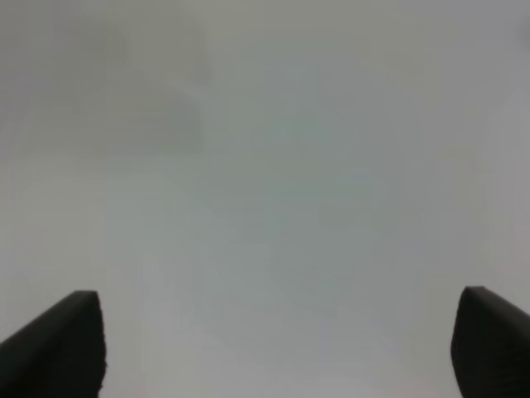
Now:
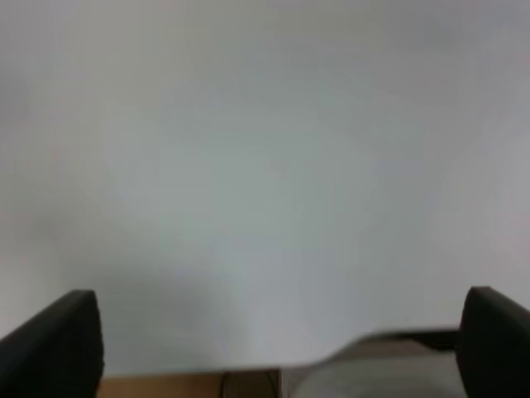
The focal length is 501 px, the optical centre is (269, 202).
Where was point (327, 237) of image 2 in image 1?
out of view
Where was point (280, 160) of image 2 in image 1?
out of view
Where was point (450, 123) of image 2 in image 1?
out of view
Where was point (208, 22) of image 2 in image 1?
[274, 382]
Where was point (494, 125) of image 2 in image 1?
out of view
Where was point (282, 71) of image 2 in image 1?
out of view
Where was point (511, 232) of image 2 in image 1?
out of view
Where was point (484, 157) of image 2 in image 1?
out of view
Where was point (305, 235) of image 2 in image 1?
out of view
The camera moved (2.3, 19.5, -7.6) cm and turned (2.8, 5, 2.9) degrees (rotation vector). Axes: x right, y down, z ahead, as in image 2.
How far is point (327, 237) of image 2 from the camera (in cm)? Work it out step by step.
Match in image 1: out of view, so can't triangulate
Depth by eye ≈ 33.2 cm
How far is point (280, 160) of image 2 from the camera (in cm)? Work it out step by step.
Match in image 1: out of view, so can't triangulate
Depth by eye ≈ 31.8 cm
